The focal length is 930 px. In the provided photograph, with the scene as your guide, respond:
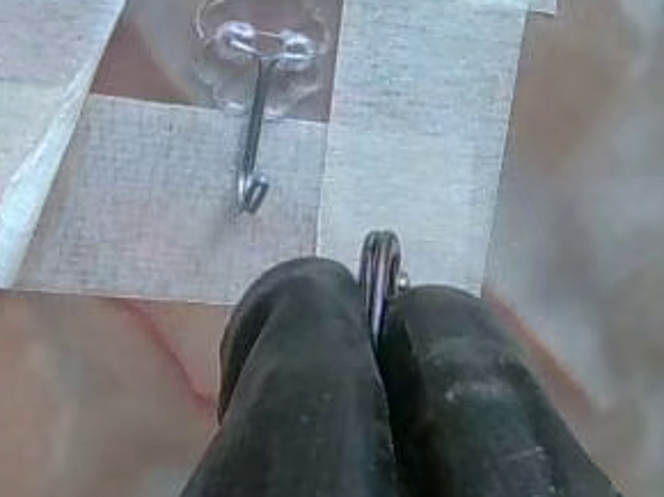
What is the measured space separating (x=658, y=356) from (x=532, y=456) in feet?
0.44

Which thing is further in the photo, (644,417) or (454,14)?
(644,417)

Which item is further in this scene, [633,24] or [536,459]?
[633,24]

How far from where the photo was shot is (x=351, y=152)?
6.16 inches

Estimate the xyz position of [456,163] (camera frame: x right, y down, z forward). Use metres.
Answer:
(0.021, -0.015, 0.163)

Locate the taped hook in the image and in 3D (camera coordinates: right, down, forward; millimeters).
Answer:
(255, 120), at (-13, -21, 150)

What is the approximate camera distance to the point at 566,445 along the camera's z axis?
0.225 feet

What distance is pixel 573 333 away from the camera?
0.595 feet

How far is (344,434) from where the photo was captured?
6.5 centimetres

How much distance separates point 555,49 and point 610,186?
2.9 cm

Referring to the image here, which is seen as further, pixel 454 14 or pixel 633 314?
pixel 633 314

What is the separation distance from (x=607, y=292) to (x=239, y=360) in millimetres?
116

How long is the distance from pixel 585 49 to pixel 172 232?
0.08m

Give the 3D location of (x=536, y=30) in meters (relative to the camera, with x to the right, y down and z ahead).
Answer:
(0.035, -0.038, 0.160)

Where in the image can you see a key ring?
(376, 259)

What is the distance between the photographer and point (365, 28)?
0.15 meters

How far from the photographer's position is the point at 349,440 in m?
0.06

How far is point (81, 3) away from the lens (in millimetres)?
137

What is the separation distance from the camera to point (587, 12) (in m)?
0.16
